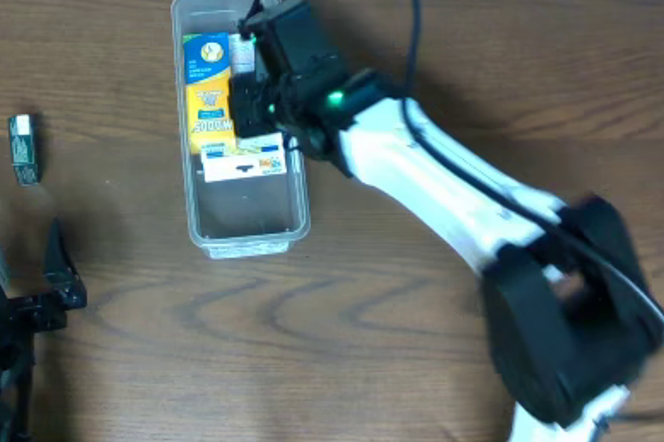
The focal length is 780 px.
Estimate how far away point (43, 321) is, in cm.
72.7
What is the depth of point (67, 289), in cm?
71.5
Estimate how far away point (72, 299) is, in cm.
73.7
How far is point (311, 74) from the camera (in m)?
0.669
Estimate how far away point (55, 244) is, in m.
0.728
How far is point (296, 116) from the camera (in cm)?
66.6
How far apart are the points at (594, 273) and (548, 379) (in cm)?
8.8
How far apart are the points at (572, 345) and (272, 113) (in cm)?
36.9
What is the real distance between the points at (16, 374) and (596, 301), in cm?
46.6
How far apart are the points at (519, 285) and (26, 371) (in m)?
0.431
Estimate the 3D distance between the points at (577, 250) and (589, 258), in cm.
1.3
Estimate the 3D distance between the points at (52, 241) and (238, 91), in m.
0.233
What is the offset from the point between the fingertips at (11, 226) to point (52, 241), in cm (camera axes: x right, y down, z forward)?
4.8, 1.3, -3.5
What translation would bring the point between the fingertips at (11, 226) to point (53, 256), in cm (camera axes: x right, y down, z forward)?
5.4, 2.6, -5.1
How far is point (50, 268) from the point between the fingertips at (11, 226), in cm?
9.0
